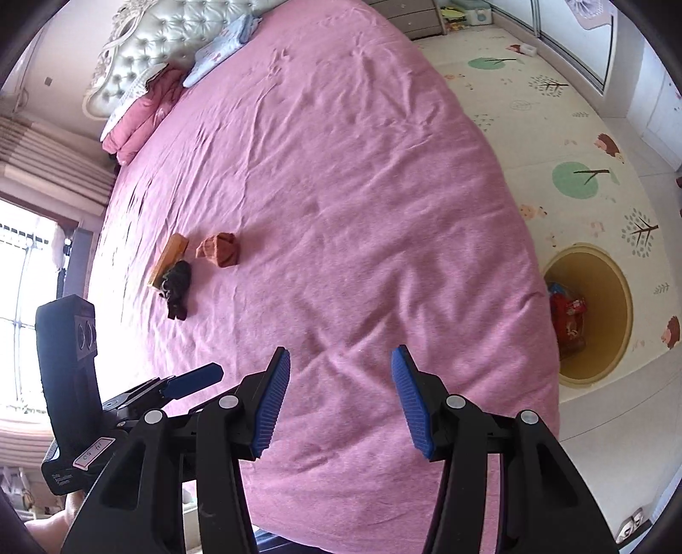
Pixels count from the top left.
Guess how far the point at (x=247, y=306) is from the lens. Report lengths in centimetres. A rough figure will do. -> Maybe 35 centimetres.
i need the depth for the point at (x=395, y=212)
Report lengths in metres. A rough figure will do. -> That's 0.29 metres.
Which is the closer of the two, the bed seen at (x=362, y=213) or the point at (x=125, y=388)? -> Pretty sure it's the bed seen at (x=362, y=213).
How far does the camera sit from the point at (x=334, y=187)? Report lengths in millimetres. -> Around 332 millimetres.
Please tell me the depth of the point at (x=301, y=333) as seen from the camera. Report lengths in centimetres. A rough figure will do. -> The depth is 30 centimetres.
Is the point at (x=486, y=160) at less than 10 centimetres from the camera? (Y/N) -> N
